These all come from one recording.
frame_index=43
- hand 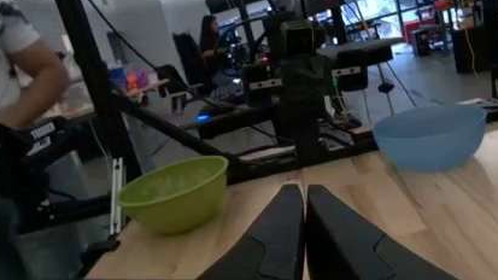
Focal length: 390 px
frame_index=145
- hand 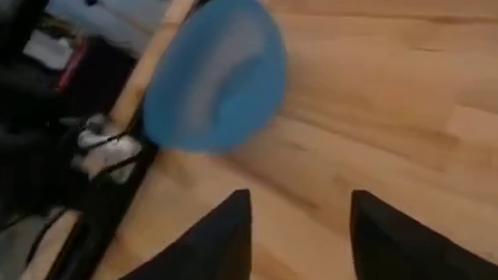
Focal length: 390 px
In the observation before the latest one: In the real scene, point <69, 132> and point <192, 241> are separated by 41.9cm, point to point.
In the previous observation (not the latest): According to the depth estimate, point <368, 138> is 77.3cm from the camera.
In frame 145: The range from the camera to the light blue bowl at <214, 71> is 45.6cm.
